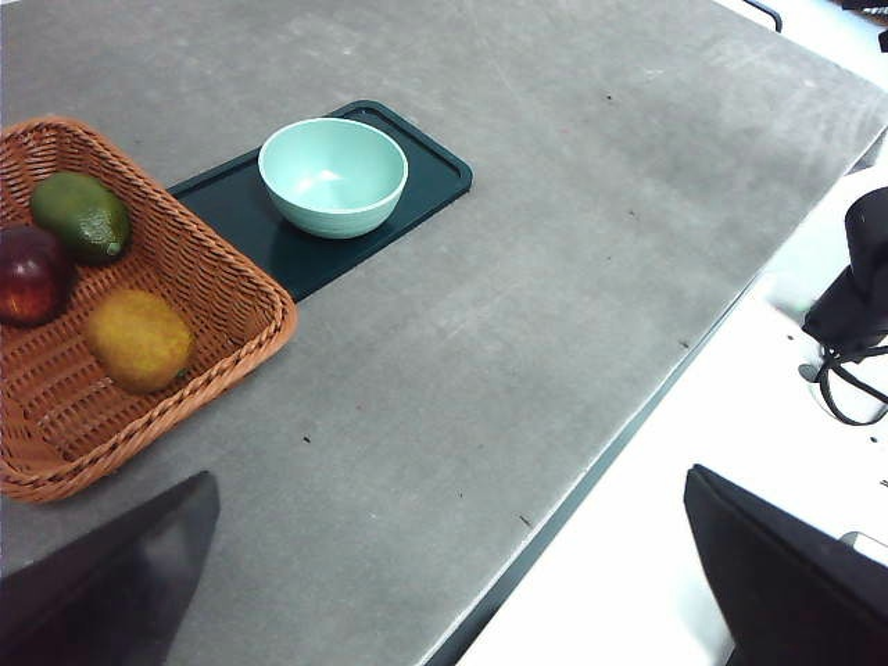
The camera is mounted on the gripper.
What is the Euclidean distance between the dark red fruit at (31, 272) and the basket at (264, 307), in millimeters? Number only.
149

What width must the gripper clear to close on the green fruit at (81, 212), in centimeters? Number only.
4.9

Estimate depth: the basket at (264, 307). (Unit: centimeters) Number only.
42.6

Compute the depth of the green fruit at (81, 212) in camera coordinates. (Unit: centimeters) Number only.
44.7

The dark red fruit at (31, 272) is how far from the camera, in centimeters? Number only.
41.2

